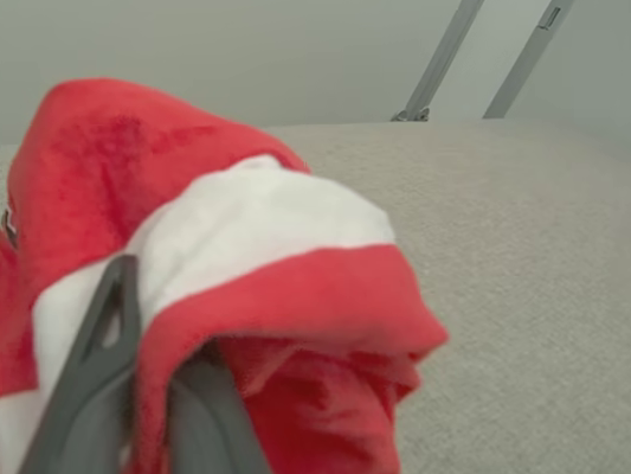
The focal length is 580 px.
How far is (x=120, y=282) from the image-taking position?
0.09 metres

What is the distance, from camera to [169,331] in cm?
7.3

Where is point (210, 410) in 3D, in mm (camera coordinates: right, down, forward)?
(-13, 21, 69)

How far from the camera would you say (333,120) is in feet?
3.50

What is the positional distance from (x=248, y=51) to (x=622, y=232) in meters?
0.50

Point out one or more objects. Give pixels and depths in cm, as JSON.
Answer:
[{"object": "cushion", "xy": [580, 356], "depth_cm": 31.8}]

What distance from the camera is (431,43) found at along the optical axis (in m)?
1.13

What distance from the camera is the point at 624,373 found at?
0.32 meters

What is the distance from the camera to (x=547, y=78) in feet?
3.70

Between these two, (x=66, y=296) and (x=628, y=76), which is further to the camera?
(x=628, y=76)

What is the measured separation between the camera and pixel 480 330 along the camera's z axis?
301 mm

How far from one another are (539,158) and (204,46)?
40.5cm

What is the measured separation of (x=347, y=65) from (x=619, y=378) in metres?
0.76

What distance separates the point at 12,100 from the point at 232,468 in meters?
0.63

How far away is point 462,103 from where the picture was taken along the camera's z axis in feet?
4.06

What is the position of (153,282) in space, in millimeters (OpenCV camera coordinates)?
(-24, 7, 85)

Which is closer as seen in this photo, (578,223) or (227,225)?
(227,225)
